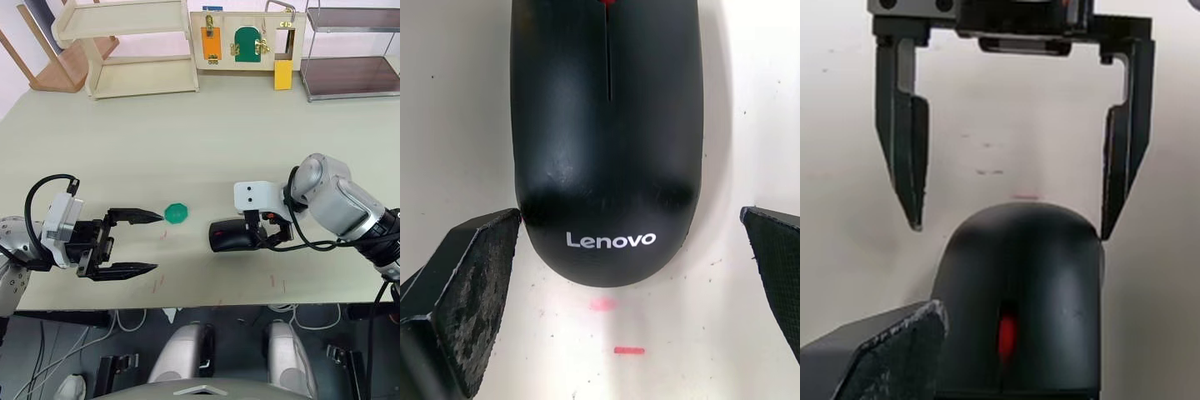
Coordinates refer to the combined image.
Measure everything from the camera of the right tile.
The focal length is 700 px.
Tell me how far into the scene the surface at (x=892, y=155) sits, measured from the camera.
Its depth is about 10.8in.
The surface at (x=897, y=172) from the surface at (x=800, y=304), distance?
I get 2.4in.
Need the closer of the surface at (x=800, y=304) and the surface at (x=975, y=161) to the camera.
It looks like the surface at (x=800, y=304) is nearer.
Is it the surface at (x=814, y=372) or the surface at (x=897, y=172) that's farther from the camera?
Looks like the surface at (x=897, y=172).
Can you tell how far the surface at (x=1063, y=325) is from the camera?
Somewhere near 8.8in.
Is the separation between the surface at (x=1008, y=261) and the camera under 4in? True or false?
False
